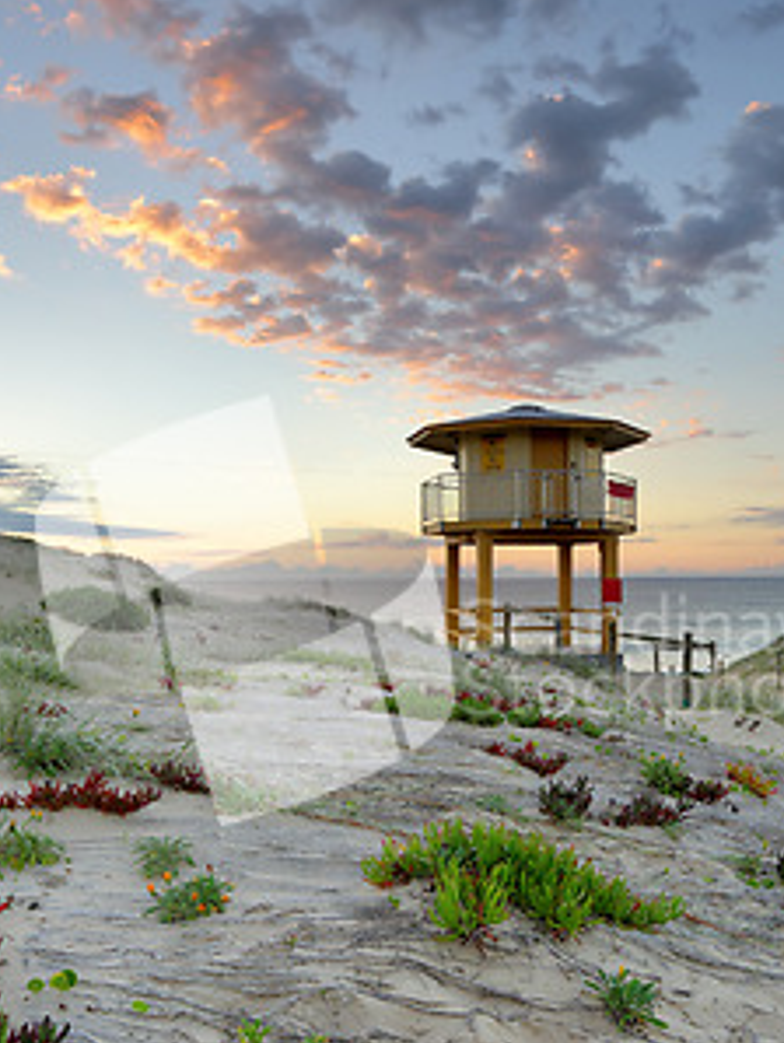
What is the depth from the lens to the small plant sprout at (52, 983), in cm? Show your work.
Edge pixels: (27, 990), (78, 976)
True size across the view: about 23.5 cm
Size in the image = sqrt((78 - 27)^2 + (990 - 976)^2) = 53 px
Focal length: about 830 px
Depth = focal length * true size / size in the image = 830 * 23.5 / 53 = 368.0 cm
